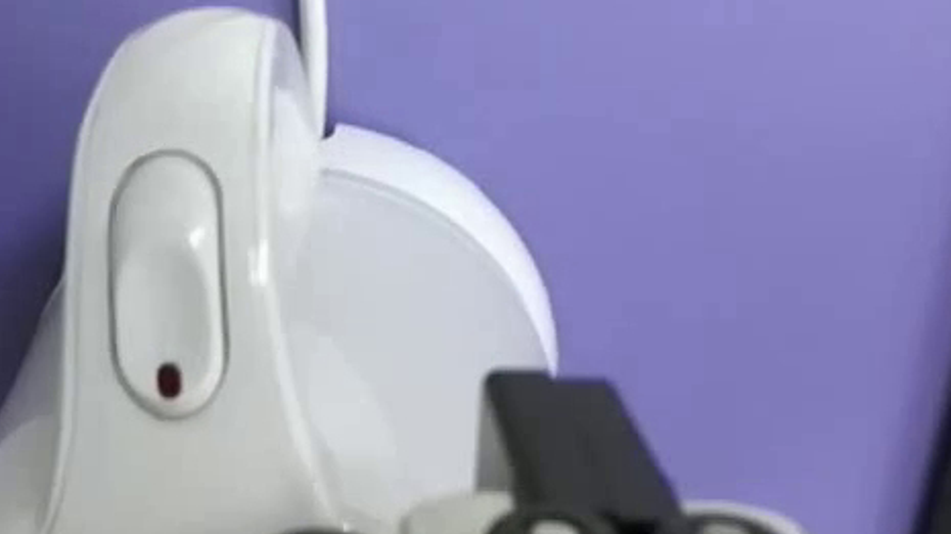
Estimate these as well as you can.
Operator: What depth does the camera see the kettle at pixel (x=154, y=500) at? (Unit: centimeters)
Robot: roughly 22.3 centimeters
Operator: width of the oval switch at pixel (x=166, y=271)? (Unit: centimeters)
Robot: roughly 1.7 centimeters
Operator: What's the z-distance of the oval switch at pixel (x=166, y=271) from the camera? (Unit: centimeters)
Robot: roughly 21.7 centimeters
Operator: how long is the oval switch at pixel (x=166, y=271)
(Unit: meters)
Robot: roughly 0.039 meters
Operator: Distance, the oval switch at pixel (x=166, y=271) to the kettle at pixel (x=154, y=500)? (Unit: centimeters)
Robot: roughly 3.4 centimeters
